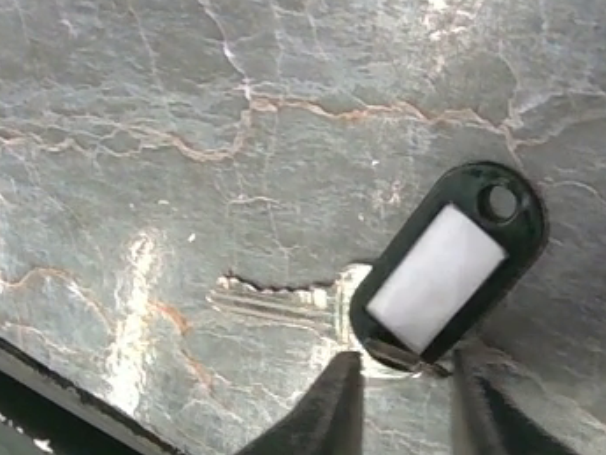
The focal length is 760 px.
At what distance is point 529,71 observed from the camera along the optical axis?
4.82 inches

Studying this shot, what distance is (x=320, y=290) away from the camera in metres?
0.160

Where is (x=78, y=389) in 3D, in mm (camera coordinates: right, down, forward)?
(-61, 45, 219)

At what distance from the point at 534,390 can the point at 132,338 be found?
0.103 m

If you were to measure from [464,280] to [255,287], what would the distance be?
5.2 centimetres

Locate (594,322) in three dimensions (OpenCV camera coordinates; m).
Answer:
(0.053, 0.017, 0.130)

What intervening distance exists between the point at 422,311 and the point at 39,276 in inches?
4.37

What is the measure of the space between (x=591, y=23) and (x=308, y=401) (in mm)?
74

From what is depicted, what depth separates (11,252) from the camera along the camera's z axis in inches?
8.19

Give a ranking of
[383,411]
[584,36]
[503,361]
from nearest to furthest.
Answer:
[584,36] → [503,361] → [383,411]

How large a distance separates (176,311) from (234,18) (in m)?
0.071

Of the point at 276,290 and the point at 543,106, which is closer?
the point at 543,106

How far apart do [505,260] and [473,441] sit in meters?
0.038

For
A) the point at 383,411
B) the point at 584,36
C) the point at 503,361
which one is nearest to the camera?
the point at 584,36

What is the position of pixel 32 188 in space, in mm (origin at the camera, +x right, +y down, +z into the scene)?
(-64, -9, 195)

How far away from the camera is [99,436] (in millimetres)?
225

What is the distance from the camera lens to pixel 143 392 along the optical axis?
201mm

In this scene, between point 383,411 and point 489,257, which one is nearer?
point 489,257

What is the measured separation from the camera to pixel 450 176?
13.4cm

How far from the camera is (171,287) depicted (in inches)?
7.19

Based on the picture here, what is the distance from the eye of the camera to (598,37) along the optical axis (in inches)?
4.52

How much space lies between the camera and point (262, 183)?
0.158 meters

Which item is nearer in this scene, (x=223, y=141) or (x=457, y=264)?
(x=457, y=264)
